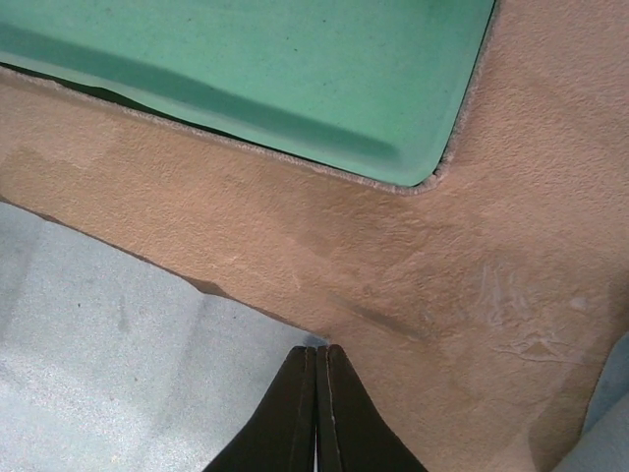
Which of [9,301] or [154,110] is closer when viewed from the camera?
[154,110]

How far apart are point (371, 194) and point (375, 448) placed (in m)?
0.057

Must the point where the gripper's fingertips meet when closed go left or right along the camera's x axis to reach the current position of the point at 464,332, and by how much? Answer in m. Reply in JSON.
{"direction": "right", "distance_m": 0.036}

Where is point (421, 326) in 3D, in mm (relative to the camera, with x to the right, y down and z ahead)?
(26, 23, 94)

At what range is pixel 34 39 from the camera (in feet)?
0.326

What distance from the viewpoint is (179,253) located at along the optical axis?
0.327 feet

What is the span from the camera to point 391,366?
3.75 inches

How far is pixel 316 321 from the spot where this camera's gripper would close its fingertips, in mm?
12

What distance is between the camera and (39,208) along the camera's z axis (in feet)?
0.339

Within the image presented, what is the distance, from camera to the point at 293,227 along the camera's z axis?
0.314 ft

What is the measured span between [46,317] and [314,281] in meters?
0.075

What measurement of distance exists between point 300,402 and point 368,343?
35 mm

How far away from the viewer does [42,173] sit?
0.103 metres

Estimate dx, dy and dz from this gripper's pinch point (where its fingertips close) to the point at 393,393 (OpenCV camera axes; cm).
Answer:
(1.9, 0.7, 0.0)

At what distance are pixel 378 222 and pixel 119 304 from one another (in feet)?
0.235

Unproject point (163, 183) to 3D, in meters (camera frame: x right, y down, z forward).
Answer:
(-0.039, -0.013, 0.099)

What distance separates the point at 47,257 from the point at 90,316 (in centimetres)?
2.0

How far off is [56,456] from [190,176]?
0.088m

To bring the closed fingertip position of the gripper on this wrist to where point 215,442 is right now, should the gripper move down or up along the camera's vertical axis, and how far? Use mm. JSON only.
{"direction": "down", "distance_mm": 22}

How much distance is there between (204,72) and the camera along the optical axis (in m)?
0.095

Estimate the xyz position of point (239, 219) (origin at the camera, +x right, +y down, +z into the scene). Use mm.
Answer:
(-19, -4, 97)

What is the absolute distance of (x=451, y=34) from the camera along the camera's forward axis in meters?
0.086

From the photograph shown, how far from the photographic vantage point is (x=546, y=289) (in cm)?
9.0
